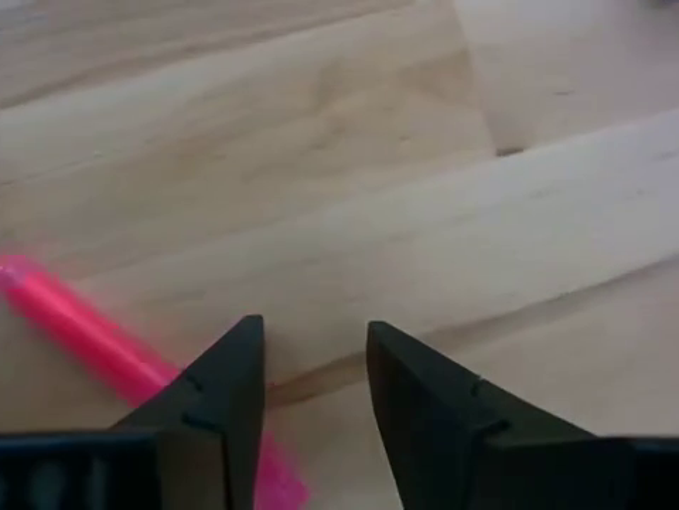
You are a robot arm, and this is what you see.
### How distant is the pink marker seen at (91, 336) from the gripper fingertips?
2.0 inches

